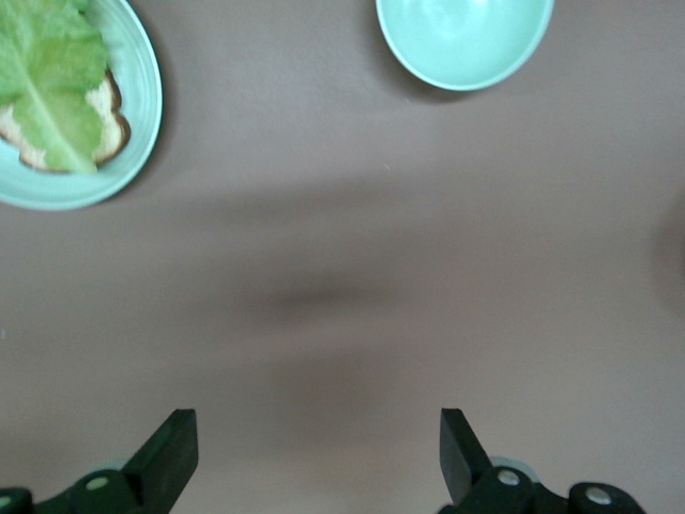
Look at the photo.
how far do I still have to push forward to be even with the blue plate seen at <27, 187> Approximately 7.7 in.
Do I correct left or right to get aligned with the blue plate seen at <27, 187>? Left.
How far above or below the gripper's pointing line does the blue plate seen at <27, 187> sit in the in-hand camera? 4.3 in up.
